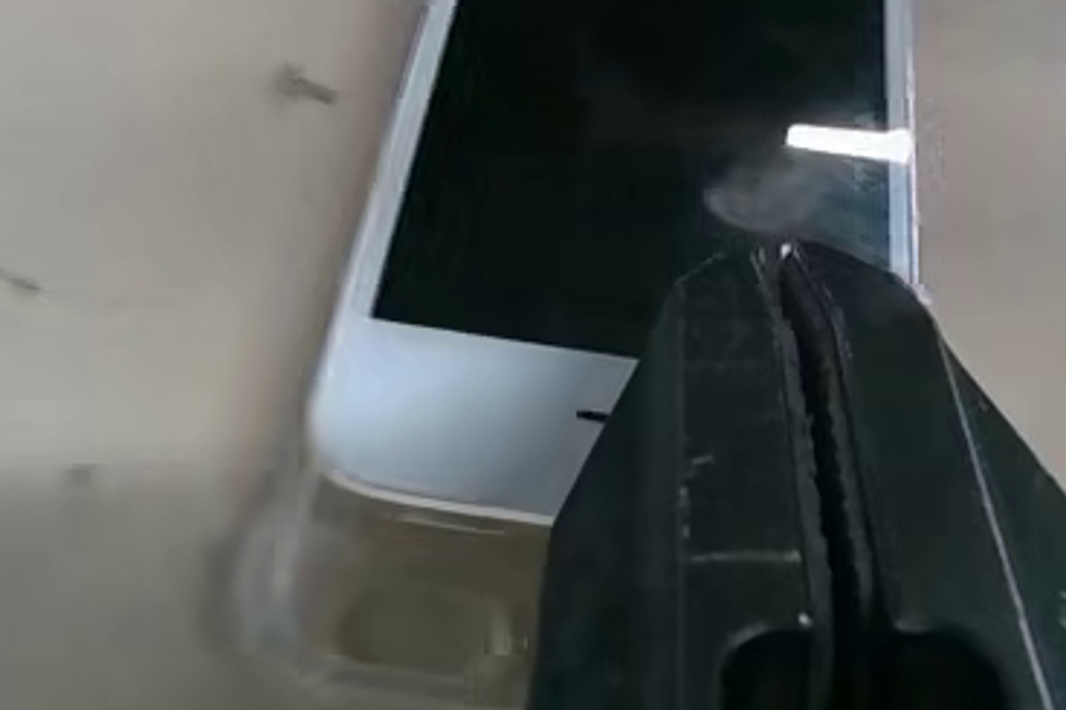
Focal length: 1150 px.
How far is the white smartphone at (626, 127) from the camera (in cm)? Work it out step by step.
Actual span ≈ 5.4 cm
Edge pixels: (410, 64), (911, 211)
Apparent span = √((911 − 410)² + (211 − 64)²) = 522 px
Depth = focal length × actual span / apparent span = 1150 × 5.4 / 522 = 11.9 cm
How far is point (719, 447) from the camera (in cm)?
6.6
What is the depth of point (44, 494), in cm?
9.8
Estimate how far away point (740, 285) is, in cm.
8.8
